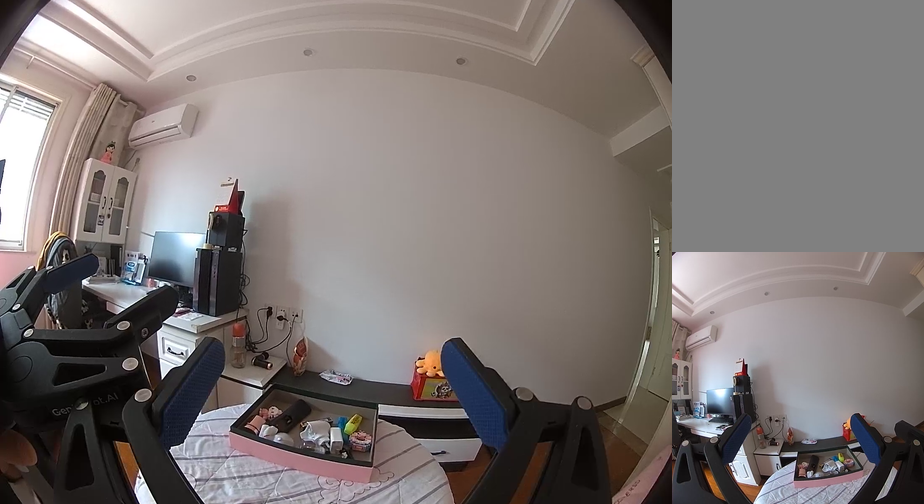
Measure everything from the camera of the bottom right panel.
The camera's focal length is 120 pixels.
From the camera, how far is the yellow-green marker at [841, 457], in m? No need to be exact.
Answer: Along the camera's viewing axis, the yellow-green marker at [841, 457] is 0.48 m out.
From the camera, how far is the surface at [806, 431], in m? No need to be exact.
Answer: Along the camera's viewing axis, the surface at [806, 431] is 1.46 m out.
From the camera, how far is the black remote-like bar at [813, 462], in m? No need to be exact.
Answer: Along the camera's viewing axis, the black remote-like bar at [813, 462] is 0.48 m out.
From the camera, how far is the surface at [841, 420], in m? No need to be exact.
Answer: Along the camera's viewing axis, the surface at [841, 420] is 1.46 m out.
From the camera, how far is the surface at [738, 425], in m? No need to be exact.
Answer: Along the camera's viewing axis, the surface at [738, 425] is 0.09 m out.
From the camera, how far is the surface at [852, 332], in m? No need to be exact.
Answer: Along the camera's viewing axis, the surface at [852, 332] is 1.60 m out.
